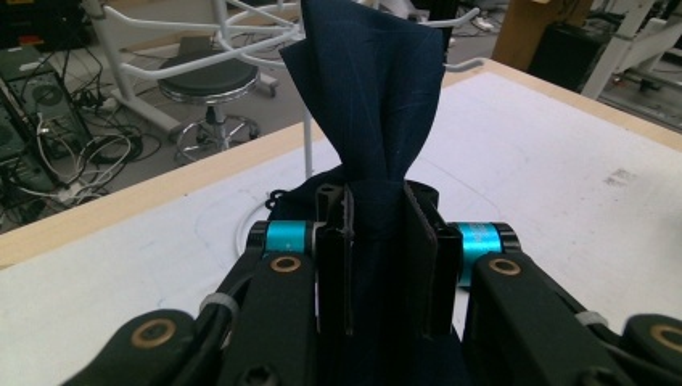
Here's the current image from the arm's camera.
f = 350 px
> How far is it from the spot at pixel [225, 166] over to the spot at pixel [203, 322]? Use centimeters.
41.5 cm
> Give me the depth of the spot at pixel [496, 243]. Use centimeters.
7.9 cm
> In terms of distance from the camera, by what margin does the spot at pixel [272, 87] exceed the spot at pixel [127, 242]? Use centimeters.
152.9 cm
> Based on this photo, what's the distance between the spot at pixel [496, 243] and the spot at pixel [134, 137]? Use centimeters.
172.5 cm
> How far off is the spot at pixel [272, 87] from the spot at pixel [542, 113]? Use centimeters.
153.6 cm
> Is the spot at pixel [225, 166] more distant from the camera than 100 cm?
no
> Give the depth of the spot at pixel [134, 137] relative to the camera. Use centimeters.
150.7 cm
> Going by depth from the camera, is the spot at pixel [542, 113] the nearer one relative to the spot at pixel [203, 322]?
no
